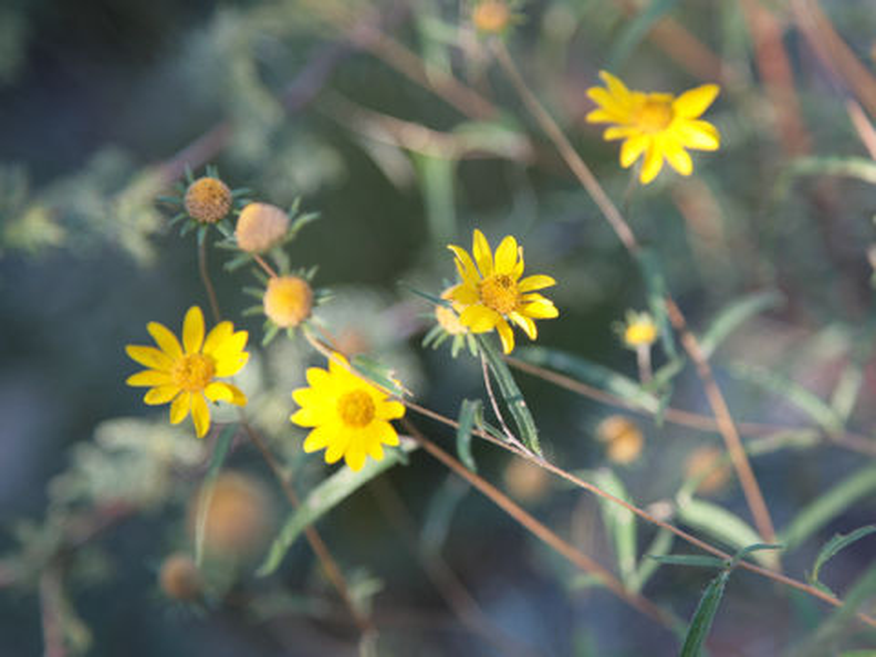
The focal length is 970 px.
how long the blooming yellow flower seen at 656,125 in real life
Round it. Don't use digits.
three centimetres

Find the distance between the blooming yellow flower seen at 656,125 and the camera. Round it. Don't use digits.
twenty-five centimetres

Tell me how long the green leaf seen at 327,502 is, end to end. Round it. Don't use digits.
five centimetres

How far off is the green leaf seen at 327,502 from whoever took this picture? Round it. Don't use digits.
twenty-five centimetres

